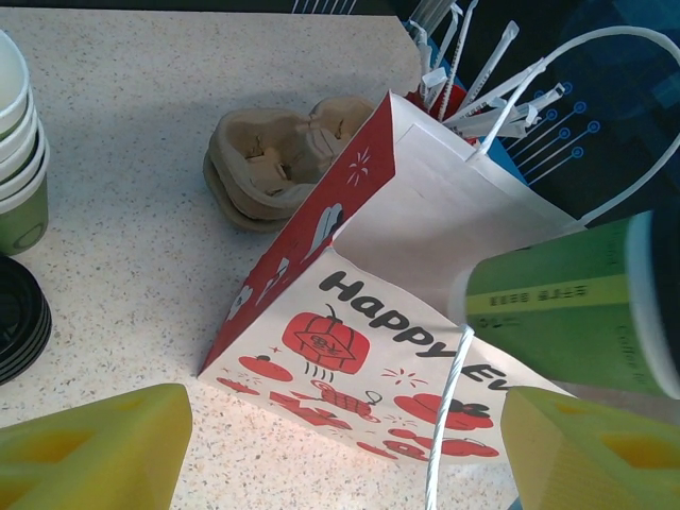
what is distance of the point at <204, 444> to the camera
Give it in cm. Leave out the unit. 34.1
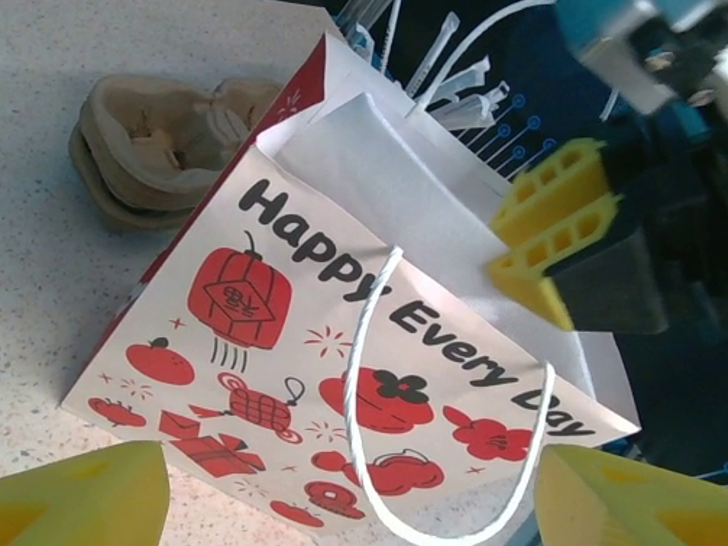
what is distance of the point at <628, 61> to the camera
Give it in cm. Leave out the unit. 16.5
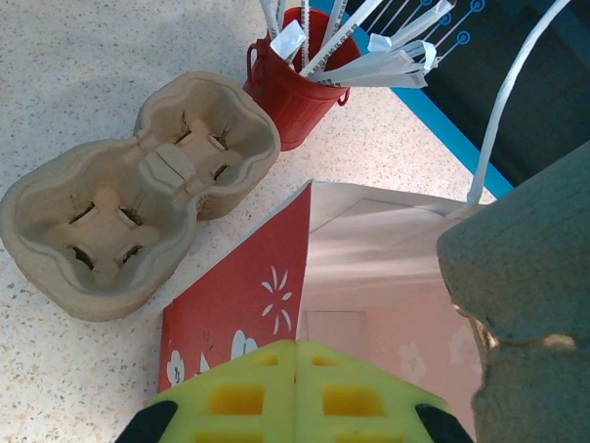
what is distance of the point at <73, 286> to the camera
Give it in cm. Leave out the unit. 21.9
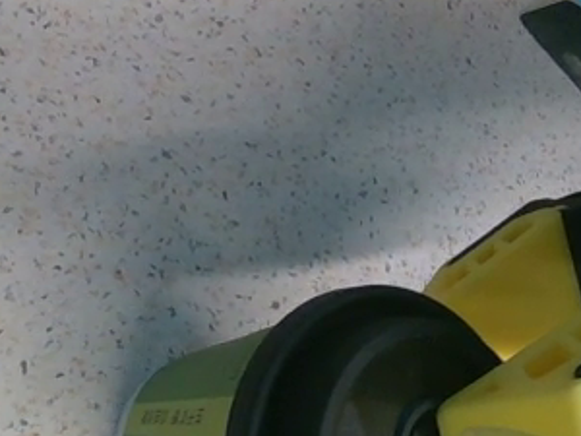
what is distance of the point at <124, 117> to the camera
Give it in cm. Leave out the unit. 28.4
